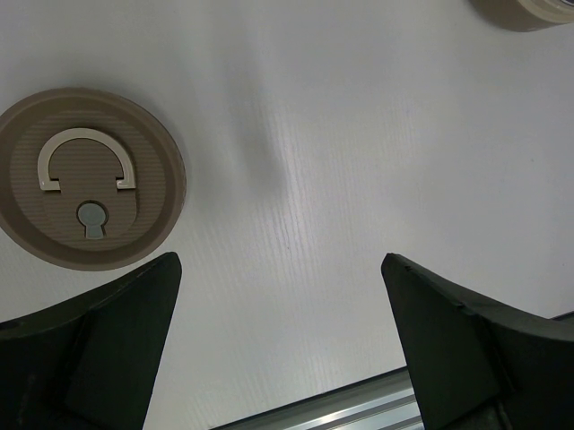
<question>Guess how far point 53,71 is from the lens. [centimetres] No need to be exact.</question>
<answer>Close to 21 centimetres.</answer>
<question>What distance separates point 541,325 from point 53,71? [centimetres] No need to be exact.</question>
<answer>I'd say 26 centimetres.</answer>
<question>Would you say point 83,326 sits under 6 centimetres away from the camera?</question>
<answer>No</answer>
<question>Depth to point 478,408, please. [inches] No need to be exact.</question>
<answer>It's roughly 3 inches from the lens.</answer>
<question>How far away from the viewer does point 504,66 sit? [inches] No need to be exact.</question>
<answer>Looks like 11 inches.</answer>
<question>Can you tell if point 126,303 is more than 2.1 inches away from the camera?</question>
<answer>Yes</answer>
